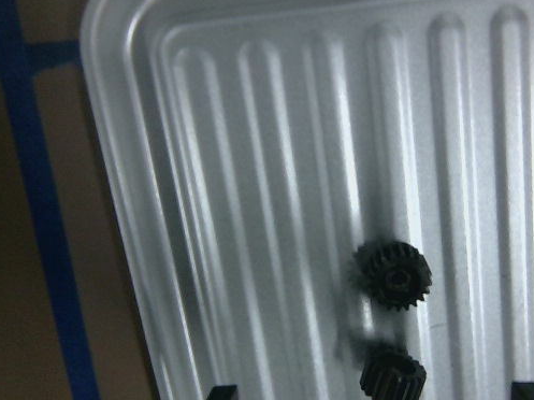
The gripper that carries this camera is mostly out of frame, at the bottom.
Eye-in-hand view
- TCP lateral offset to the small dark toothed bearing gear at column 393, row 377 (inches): right 0.3
